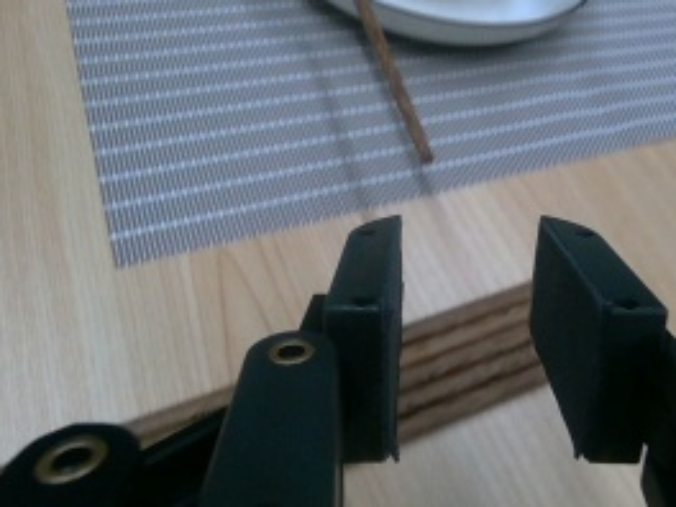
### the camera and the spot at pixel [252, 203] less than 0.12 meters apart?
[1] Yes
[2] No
[2]

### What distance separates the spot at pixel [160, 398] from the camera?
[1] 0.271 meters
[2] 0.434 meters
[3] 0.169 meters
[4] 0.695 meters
[3]

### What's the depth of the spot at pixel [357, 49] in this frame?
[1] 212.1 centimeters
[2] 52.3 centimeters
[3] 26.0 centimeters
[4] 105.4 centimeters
[3]

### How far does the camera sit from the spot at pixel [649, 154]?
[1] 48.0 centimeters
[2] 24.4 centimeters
[2]

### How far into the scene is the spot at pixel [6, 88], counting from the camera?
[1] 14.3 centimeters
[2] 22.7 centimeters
[2]

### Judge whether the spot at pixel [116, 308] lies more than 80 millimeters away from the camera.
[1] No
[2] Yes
[2]

